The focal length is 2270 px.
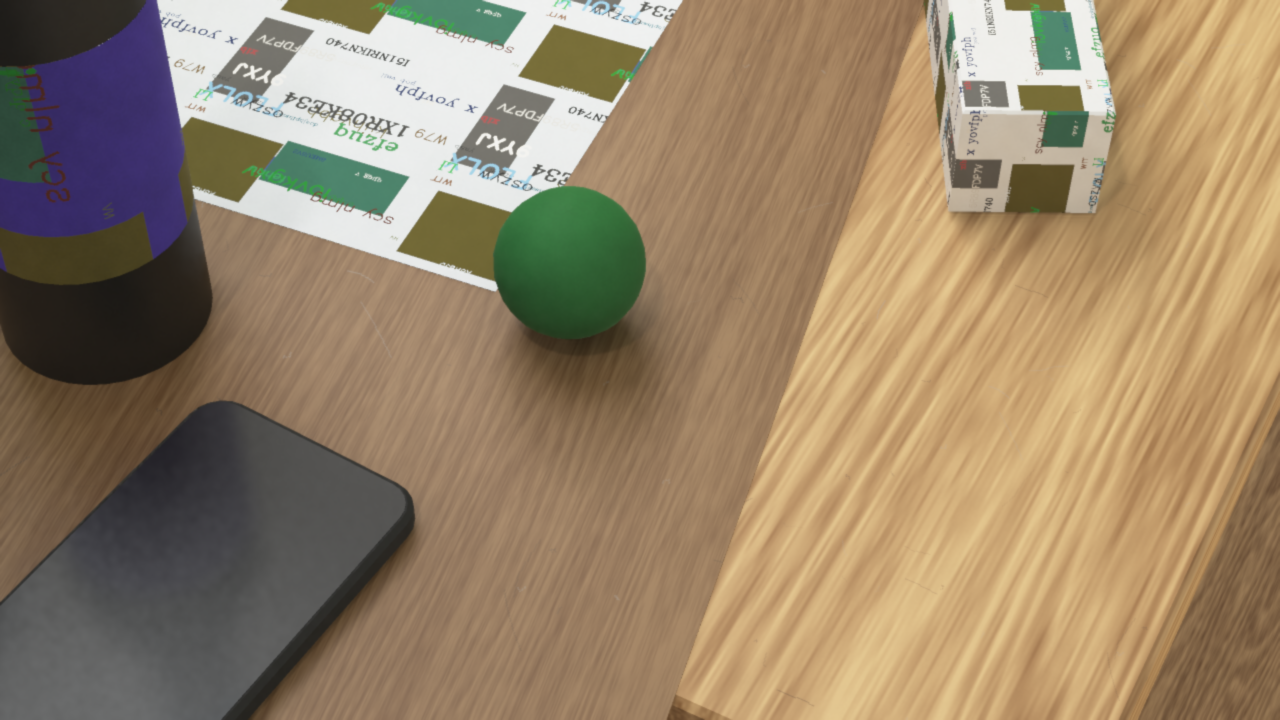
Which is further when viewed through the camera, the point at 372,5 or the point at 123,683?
the point at 372,5

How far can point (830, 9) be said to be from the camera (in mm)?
745

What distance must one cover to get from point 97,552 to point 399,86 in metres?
0.202

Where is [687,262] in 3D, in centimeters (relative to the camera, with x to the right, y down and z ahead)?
(1.4, -2.9, 66.6)

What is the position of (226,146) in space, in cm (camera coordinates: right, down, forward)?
(-12.7, -6.6, 69.8)

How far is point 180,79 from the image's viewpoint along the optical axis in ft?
2.360

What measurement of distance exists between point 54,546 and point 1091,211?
0.315m

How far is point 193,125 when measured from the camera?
0.705 meters

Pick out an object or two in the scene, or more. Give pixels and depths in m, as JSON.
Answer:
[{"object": "ball", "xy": [569, 262], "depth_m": 0.614}]

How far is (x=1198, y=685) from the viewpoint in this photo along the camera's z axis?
164.9 centimetres

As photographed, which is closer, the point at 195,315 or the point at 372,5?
the point at 195,315

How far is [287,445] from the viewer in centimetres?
60.7

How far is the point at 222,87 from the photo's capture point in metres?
0.717

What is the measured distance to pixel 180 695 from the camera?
553 mm

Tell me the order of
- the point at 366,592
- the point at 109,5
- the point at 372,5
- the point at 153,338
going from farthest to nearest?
the point at 372,5
the point at 153,338
the point at 366,592
the point at 109,5

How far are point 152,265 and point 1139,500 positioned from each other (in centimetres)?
27.2

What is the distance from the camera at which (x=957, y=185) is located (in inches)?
26.46
